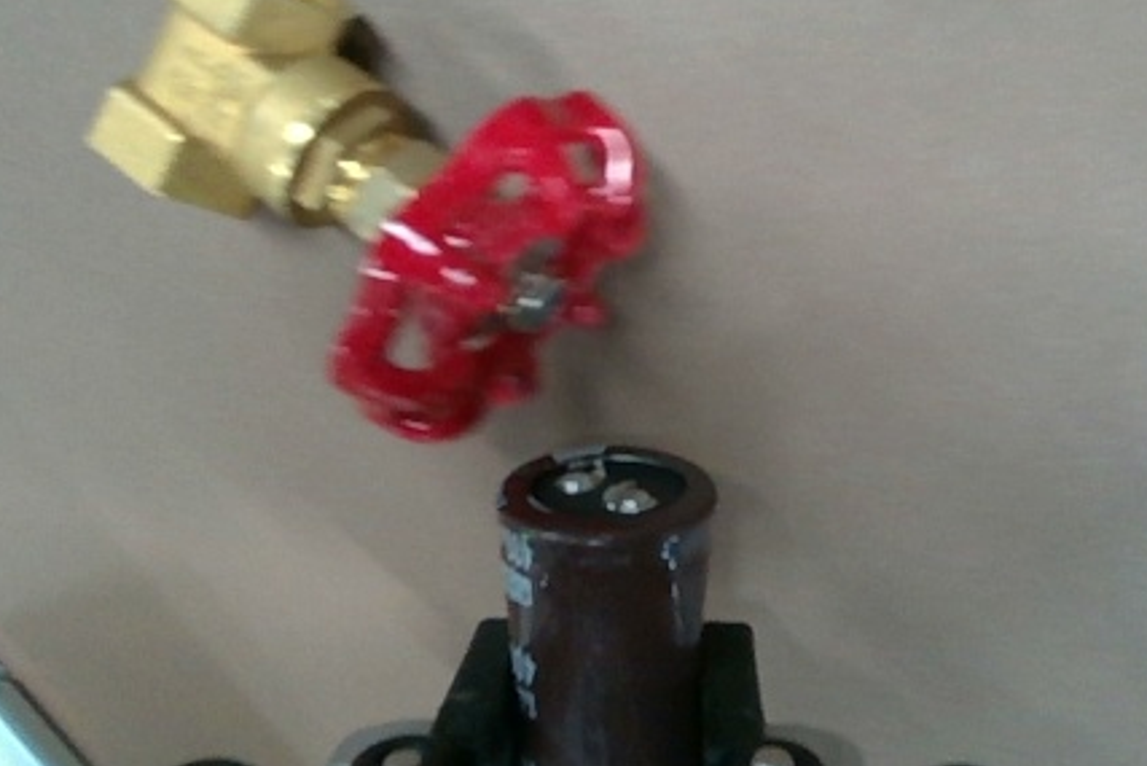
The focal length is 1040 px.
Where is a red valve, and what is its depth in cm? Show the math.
Pixel: (487, 262)
Endpoints: (364, 406), (626, 133)
Size in pixels = sqrt((626 - 364)**2 + (406 - 133)**2) = 378 px
Actual size ~ 4.8 cm
Depth = focal length * actual size / size in pixels = 1040 * 4.8 / 378 = 13.2 cm
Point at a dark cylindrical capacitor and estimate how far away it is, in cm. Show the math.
Pixel: (605, 528)
Endpoints: (517, 686), (697, 686)
Size in pixels = 697 - 517 = 180 px
Actual size ~ 2.4 cm
Depth = focal length * actual size / size in pixels = 1040 * 2.4 / 180 = 13.9 cm
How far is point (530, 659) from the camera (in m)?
0.14
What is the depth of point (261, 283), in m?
0.17
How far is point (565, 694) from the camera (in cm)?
13.5
